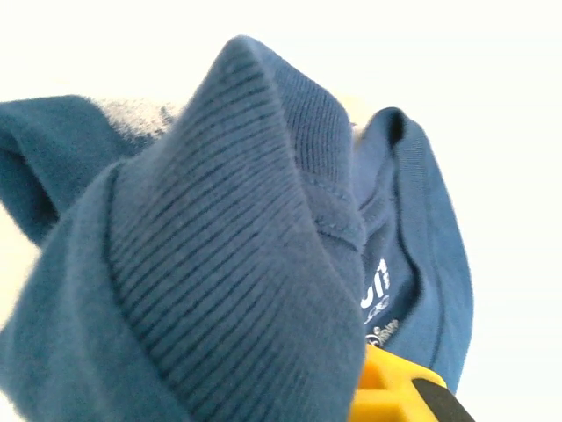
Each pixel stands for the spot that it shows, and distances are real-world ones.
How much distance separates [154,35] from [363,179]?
0.130 meters

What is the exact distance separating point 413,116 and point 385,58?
42 millimetres

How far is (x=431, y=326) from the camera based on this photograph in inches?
7.84

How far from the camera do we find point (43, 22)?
14.2 cm

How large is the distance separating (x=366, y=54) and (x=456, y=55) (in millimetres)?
87

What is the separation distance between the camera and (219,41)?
0.573ft

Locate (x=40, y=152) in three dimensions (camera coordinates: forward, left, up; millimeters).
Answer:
(117, 80, 20)

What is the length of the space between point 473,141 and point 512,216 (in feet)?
0.238

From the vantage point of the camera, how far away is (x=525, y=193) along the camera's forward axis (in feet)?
0.935

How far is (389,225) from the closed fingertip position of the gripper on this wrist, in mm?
129

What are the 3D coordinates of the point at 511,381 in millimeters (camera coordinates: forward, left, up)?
(268, -185, -133)

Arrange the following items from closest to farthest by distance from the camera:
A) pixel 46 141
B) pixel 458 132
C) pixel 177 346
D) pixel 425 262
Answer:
pixel 177 346
pixel 46 141
pixel 425 262
pixel 458 132

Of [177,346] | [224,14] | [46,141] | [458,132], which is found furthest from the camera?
[458,132]

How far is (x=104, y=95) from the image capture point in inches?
5.93

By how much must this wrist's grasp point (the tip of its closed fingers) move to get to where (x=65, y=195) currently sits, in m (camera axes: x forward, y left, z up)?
(0.024, 0.073, 0.041)

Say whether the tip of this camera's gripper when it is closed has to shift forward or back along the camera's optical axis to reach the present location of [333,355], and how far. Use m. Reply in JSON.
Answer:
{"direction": "back", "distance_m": 0.033}

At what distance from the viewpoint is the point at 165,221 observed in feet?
0.180

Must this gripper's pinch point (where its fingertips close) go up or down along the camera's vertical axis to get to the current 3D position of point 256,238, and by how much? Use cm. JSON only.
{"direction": "up", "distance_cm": 3.1}

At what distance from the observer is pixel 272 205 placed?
61 mm

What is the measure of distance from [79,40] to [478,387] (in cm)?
32.6

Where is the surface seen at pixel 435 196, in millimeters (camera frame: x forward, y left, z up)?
(220, -102, 10)

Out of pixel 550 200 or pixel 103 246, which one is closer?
pixel 103 246

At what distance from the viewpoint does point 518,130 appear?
28.4 centimetres

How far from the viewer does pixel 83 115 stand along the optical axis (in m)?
0.141

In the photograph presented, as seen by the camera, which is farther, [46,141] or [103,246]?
[46,141]

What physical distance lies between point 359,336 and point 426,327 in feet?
0.510

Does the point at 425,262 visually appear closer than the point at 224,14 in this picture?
No
